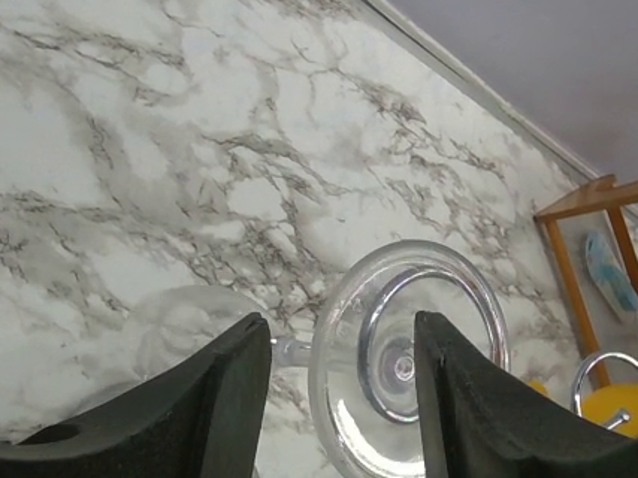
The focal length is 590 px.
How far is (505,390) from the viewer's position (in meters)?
0.089

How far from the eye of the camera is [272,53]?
1.851ft

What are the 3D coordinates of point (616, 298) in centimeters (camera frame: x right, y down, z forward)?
(43.2, 8.6, 81.4)

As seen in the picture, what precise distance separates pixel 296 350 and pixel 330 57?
29.7cm

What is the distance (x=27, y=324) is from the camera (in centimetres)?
41.5

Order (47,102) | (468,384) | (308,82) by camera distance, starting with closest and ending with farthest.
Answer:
1. (468,384)
2. (47,102)
3. (308,82)

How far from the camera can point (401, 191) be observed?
24.72 inches

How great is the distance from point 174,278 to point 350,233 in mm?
184

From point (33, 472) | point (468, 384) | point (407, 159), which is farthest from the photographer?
point (407, 159)

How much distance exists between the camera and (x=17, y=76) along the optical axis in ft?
1.432

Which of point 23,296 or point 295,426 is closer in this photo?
point 23,296

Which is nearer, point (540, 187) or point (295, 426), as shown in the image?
point (295, 426)

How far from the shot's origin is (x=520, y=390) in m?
0.089

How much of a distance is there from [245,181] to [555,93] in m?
0.452

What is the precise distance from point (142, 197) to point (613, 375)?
0.686m

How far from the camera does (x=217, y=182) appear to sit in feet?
1.674

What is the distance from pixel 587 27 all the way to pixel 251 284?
46.1 cm

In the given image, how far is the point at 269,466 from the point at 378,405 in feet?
1.240

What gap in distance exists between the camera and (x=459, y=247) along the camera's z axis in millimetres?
667

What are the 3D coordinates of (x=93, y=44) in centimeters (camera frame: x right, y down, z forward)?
(-17.4, -15.1, 47.1)

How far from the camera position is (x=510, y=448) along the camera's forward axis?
0.062 metres

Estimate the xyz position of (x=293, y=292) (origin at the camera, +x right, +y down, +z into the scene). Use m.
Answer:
(-0.022, 0.048, 0.535)

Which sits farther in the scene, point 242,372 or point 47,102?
point 47,102
